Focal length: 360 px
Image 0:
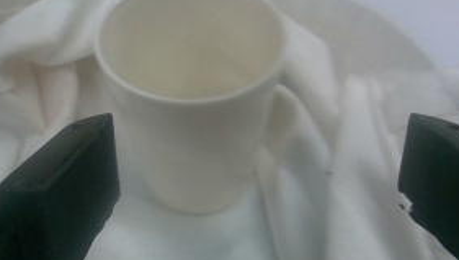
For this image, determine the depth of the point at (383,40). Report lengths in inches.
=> The camera is 7.2in from the point at (383,40).
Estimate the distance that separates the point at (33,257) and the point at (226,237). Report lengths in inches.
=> 5.2in or so.
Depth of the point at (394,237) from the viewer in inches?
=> Its depth is about 5.4in.
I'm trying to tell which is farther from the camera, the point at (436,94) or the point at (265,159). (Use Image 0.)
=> The point at (265,159) is deeper.
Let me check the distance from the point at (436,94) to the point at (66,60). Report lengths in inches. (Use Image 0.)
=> That's roughly 7.6in.
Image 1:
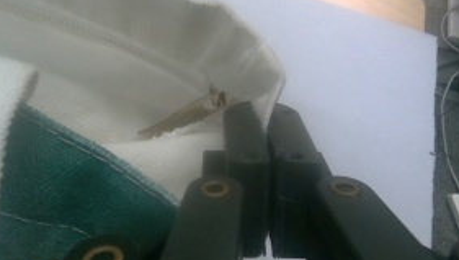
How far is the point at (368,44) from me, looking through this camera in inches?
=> Looks like 11.3in.
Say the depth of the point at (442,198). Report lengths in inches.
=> Around 39.0in.
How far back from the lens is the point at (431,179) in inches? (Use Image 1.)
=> Roughly 8.9in.
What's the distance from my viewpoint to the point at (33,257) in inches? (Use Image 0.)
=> It's roughly 2.6in from the lens.
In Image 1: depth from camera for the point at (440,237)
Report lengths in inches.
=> Approximately 37.3in.
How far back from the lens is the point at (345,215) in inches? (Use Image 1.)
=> 2.5in from the camera.
